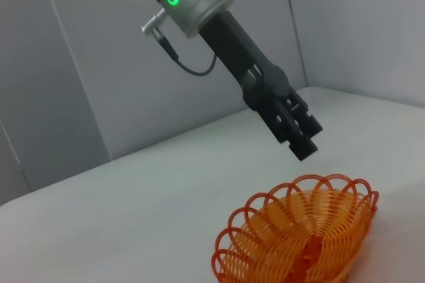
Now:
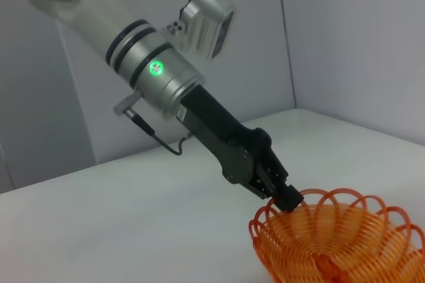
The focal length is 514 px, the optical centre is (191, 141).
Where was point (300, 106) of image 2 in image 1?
[311, 84]
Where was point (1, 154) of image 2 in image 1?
[15, 159]
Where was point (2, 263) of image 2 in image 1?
[25, 266]
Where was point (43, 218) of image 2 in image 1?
[62, 218]
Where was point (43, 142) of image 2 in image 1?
[55, 144]
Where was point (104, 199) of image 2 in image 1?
[121, 193]
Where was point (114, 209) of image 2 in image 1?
[132, 202]
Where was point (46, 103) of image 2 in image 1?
[55, 104]
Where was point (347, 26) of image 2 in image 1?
out of view
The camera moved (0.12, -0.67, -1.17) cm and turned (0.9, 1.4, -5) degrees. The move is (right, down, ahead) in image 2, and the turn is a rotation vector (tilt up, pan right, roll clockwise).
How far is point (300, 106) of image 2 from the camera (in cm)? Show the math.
Match in image 1: (311, 84)
Lens distortion: small
Corrected for the turn = (311, 84) rotated by (-0.9, -1.4, 5) degrees = (302, 102)
Shift in y = 102 - 106 = -4 px, too small to triangulate
Estimated depth ~ 98.6 cm
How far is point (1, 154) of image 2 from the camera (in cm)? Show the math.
Match in image 1: (15, 159)
Lens distortion: small
Corrected for the turn = (15, 159) rotated by (-0.9, -1.4, 5) degrees = (0, 151)
Shift in y = 151 - 154 = -3 px, too small to triangulate
Estimated depth ~ 123.9 cm
